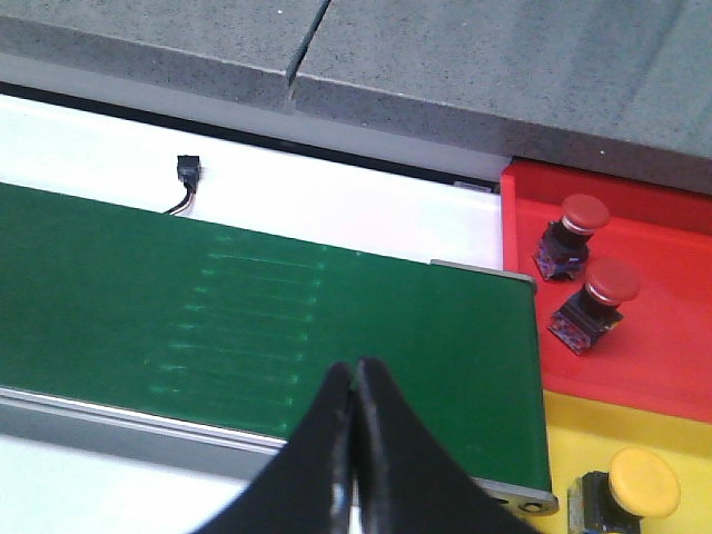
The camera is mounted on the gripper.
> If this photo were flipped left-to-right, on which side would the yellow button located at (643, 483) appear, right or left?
Left.
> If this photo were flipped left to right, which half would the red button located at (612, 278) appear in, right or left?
Left.
